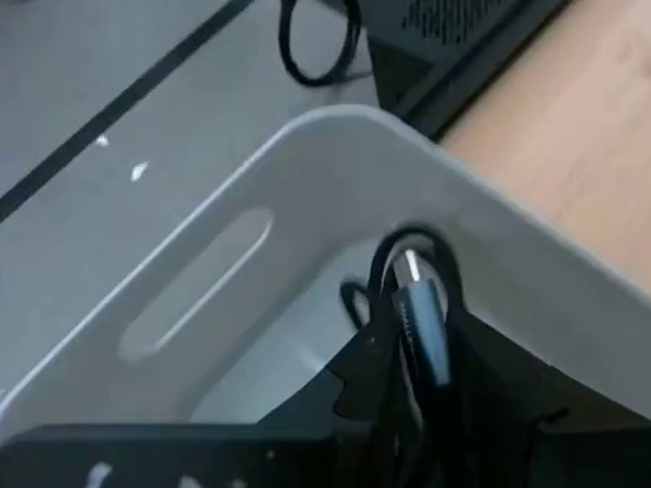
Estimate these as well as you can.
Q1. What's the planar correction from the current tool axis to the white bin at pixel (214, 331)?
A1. Go 6.6 cm left and 2.1 cm down.

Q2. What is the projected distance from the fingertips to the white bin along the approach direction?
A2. 3.6 cm or so.

